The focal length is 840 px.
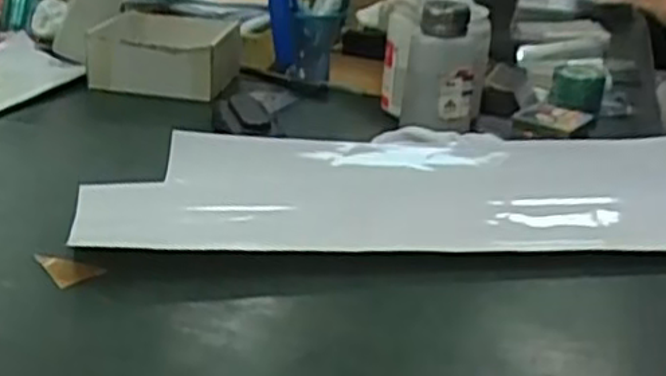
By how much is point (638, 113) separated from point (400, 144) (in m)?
0.393

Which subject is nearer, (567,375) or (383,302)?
(567,375)

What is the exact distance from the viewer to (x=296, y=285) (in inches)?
20.60

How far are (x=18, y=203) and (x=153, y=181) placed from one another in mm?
101

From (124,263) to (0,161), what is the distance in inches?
7.87

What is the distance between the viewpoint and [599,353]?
0.477m

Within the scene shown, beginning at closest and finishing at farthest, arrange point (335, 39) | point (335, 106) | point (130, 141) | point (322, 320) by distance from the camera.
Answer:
point (322, 320), point (130, 141), point (335, 106), point (335, 39)

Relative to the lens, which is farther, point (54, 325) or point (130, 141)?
point (130, 141)

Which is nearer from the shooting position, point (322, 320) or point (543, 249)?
point (322, 320)

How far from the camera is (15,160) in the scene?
650mm

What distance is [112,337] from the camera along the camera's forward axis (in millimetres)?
459

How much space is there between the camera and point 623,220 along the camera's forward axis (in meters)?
0.668

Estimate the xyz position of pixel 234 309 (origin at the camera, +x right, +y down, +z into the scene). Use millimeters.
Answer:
(-57, 70, 484)

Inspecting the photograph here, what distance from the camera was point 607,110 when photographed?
0.969m

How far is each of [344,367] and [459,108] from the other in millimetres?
339

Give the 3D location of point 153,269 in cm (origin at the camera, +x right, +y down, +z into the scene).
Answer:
(-11.3, 5.1, 52.1)

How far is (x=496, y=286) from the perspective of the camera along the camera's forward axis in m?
0.552

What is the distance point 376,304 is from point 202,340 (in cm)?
11.7

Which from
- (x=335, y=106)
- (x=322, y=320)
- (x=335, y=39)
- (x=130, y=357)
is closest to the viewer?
(x=130, y=357)

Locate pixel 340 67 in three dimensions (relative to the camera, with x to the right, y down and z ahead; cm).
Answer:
(0.8, -13.2, 92.5)

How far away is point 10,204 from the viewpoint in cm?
58.8

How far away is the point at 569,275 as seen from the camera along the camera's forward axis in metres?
0.571

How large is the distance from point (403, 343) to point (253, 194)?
189 mm
